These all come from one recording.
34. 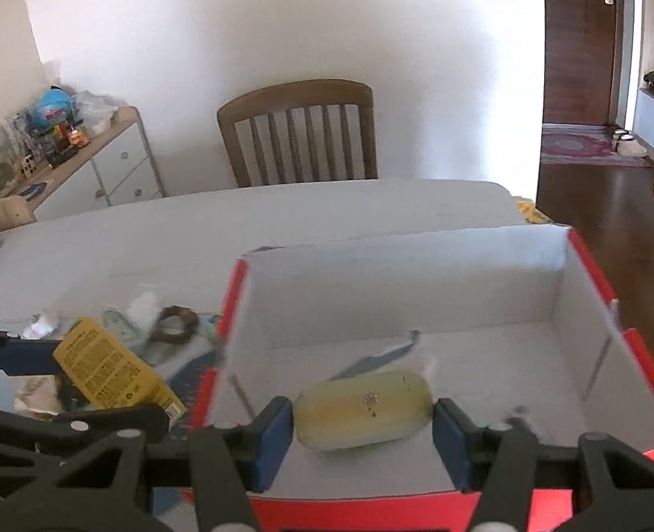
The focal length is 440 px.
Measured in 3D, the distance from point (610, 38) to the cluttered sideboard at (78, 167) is 3.0m.
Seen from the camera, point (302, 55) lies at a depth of 1.2m.
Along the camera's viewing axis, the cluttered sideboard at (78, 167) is 1.0m out.
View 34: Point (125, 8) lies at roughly 1.1m from the camera.
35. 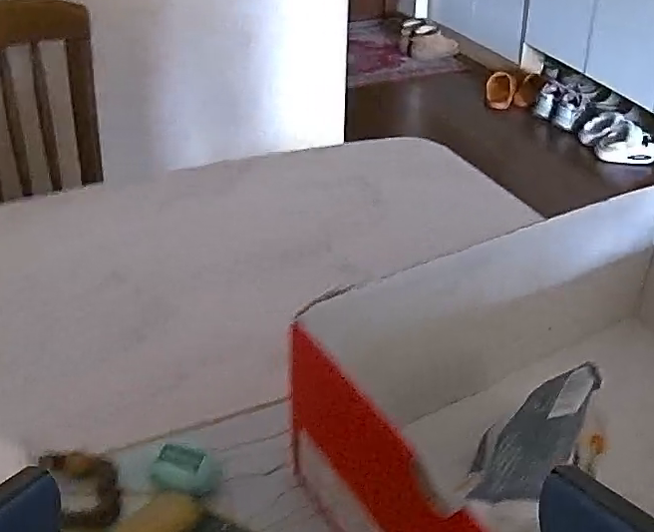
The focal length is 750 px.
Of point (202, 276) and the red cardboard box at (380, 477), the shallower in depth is the red cardboard box at (380, 477).
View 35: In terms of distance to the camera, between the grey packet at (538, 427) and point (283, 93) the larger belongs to point (283, 93).
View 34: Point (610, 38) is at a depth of 2.2m.
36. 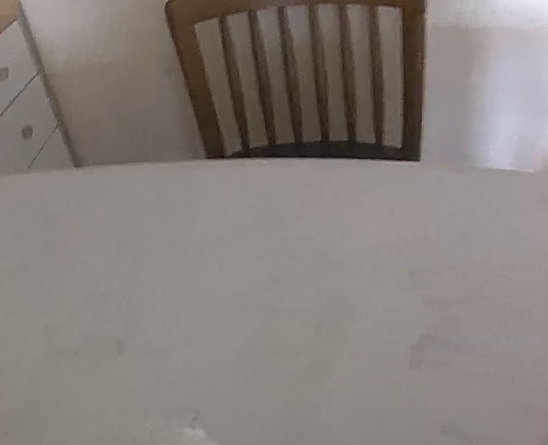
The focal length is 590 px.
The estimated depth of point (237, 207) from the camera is 0.5m.
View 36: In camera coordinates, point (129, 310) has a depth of 0.4m.
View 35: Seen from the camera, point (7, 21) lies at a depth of 1.0m.
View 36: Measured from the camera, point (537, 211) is 0.4m away.
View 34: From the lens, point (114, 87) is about 1.3m away.
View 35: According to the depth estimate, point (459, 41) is 3.0m from the camera.
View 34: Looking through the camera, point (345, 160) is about 1.3m away.
